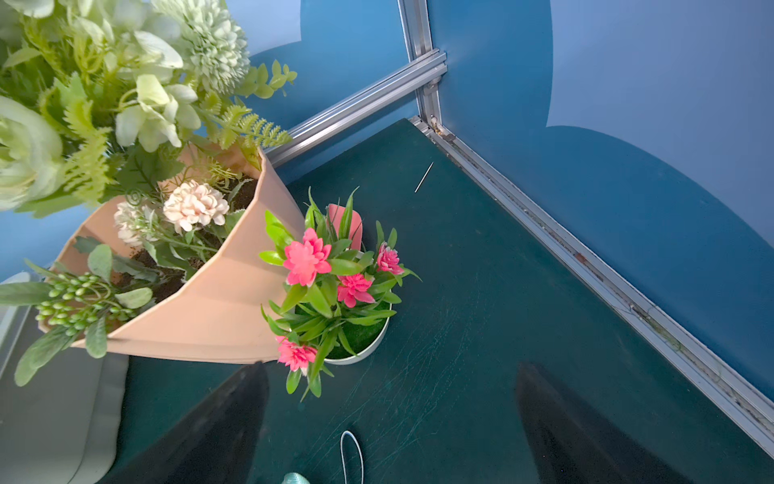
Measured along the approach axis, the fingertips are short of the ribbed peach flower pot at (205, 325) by 95 mm.
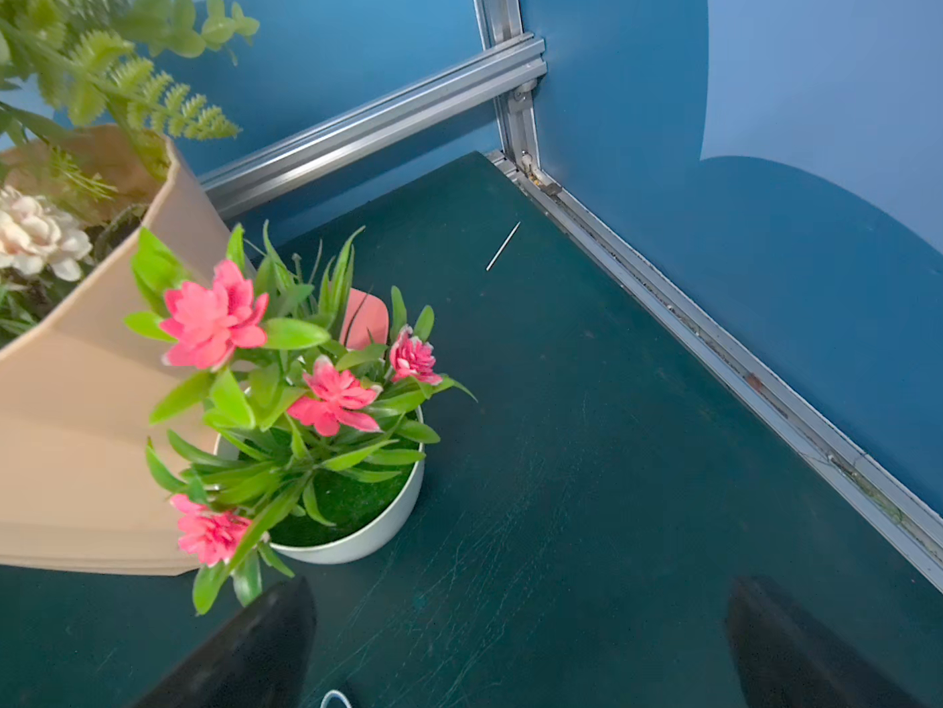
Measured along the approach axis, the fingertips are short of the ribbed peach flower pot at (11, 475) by 70 mm.
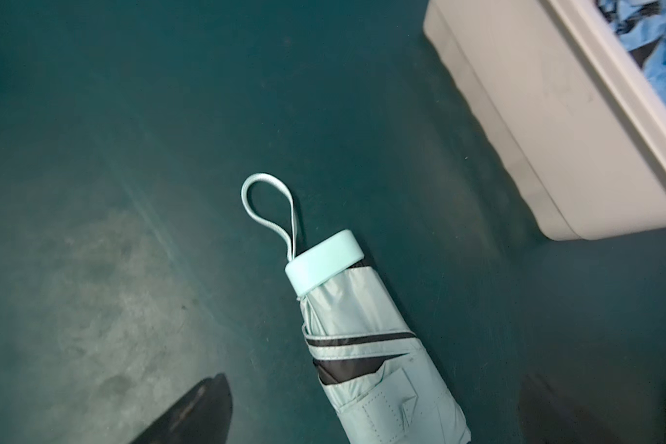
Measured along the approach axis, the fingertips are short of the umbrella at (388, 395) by 82 mm.
